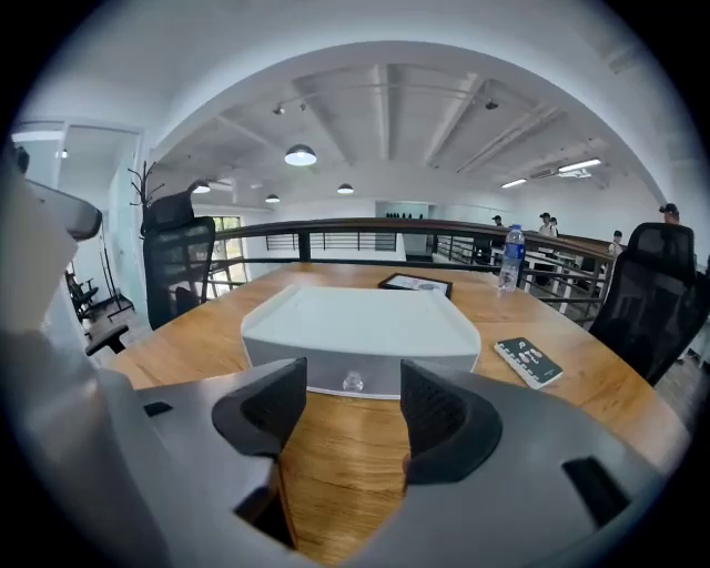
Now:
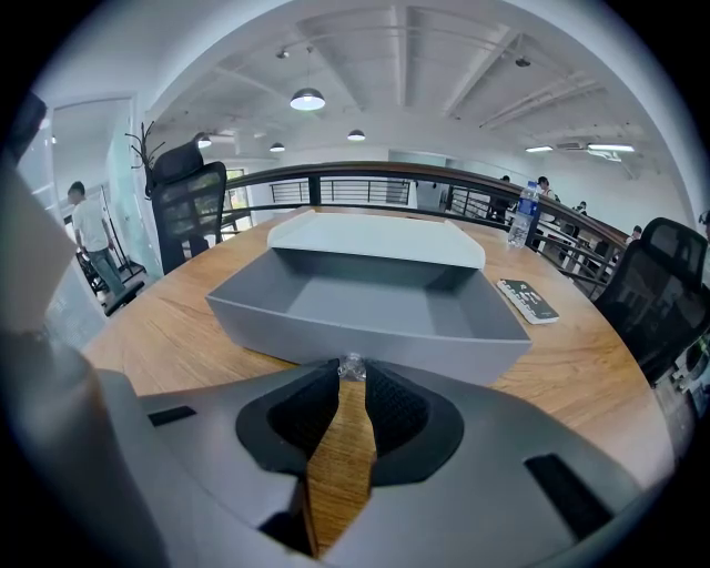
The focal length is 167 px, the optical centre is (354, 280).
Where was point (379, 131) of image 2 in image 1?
[367, 184]
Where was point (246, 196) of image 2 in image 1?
[241, 244]
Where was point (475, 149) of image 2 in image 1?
[454, 193]
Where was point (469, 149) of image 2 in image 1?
[449, 194]
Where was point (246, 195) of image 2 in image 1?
[241, 243]
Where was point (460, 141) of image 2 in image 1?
[440, 188]
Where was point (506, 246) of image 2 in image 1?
[497, 293]
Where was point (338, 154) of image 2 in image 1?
[329, 207]
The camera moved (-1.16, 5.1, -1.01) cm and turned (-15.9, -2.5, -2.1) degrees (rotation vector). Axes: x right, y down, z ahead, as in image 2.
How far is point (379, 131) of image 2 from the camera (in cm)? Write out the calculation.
Same point in image 1: (367, 184)
Lens distortion: too large to triangulate
Depth by eye ≈ 410.5 cm
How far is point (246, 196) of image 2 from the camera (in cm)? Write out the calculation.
Same point in image 1: (241, 244)
Lens distortion: too large to triangulate
Depth by eye ≈ 546.5 cm
